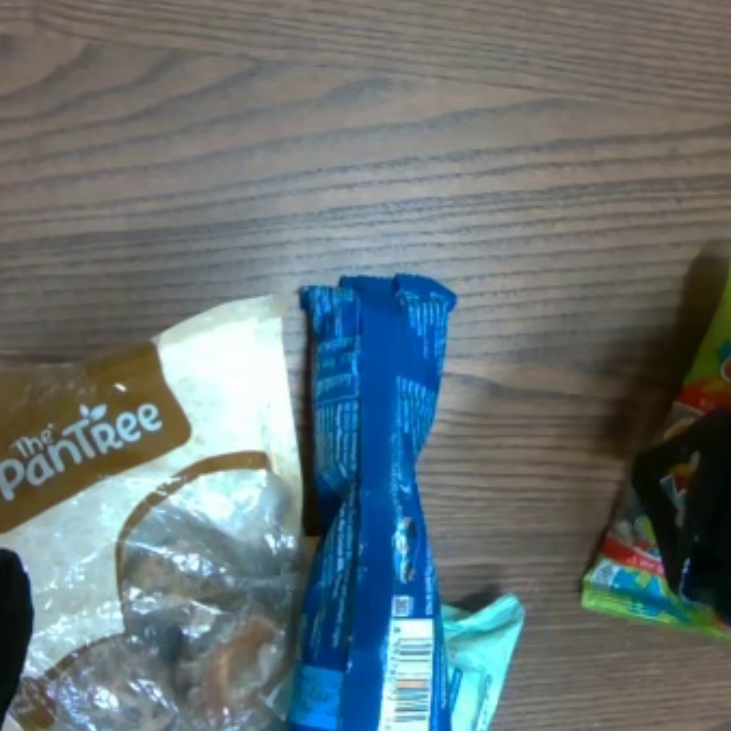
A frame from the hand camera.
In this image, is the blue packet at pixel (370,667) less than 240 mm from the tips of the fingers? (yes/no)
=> Yes.
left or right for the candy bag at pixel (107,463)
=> Left, I think.
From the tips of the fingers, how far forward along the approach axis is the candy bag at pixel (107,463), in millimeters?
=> About 115 mm, forward only.
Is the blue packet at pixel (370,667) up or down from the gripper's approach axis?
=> It's down in the gripper's frame.
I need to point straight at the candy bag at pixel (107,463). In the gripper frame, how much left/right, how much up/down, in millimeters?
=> Shift 91 mm left and 62 mm down.
